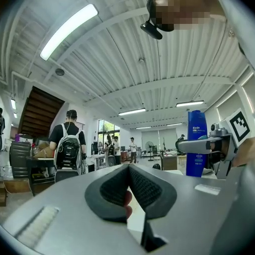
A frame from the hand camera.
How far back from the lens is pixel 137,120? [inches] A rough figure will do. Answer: 183 inches.
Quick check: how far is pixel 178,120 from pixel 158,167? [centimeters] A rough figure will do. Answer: Estimated: 314 centimeters.
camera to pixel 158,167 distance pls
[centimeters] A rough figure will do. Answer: The depth is 258 centimeters.
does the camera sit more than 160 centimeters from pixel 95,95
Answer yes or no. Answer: Yes.
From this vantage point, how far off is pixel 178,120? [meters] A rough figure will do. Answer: I'd estimate 4.05 meters.
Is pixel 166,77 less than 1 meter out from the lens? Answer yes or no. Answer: No.
